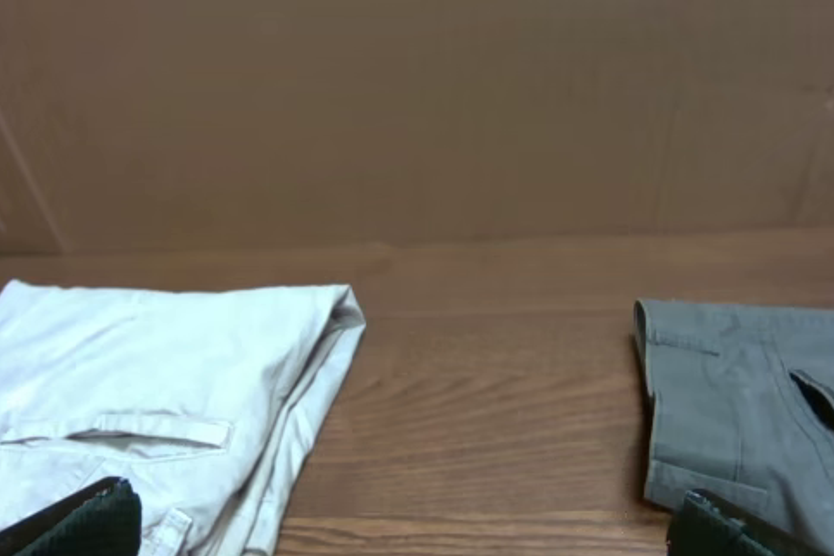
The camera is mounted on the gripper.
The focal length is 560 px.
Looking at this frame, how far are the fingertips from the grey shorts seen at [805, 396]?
Approximately 12 inches.
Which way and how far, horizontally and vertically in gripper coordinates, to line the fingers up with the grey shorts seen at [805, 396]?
9 inches right, 4 inches down.
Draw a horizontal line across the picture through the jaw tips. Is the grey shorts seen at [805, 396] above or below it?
Above.
